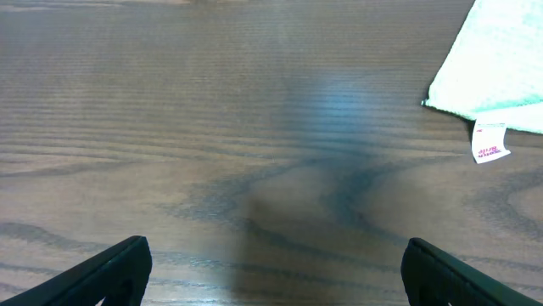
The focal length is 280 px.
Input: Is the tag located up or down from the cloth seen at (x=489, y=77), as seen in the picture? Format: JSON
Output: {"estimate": "down"}
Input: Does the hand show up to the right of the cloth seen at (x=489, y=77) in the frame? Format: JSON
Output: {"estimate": false}
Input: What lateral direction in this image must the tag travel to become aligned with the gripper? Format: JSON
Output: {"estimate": "left"}
